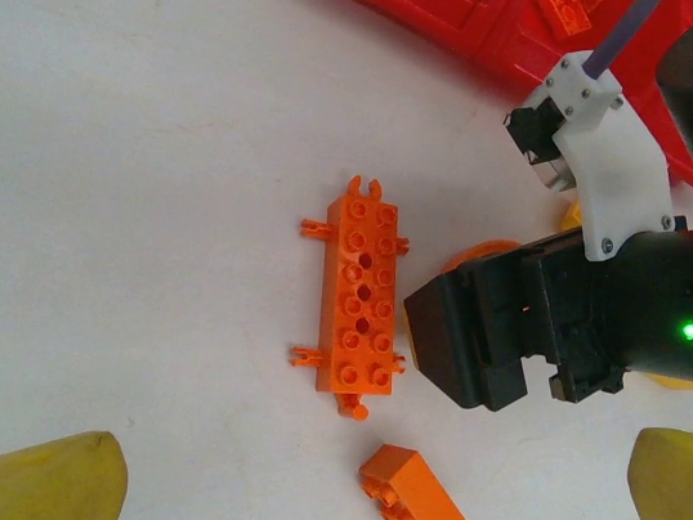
Which one is closer up, the spot at (603, 412) or the spot at (124, 492)?
Options: the spot at (124, 492) | the spot at (603, 412)
the spot at (124, 492)
Tell me if the spot at (168, 110) is beyond 50 centimetres from the camera.
Options: No | Yes
No
What's the spatial distance between the spot at (545, 303) and the spot at (83, 337)?
Options: 18.3 centimetres | 8.6 centimetres | 82.3 centimetres | 38.8 centimetres
18.3 centimetres
How much distance separates the camera from the spot at (545, 303)?
Options: 10.2 centimetres | 18.2 centimetres
18.2 centimetres
closest to cam between the spot at (83, 337) and the spot at (465, 449)?
Options: the spot at (83, 337) | the spot at (465, 449)
the spot at (83, 337)
How far is the spot at (465, 449) to the spot at (197, 131)?
Options: 36.9 centimetres | 21.4 centimetres
21.4 centimetres
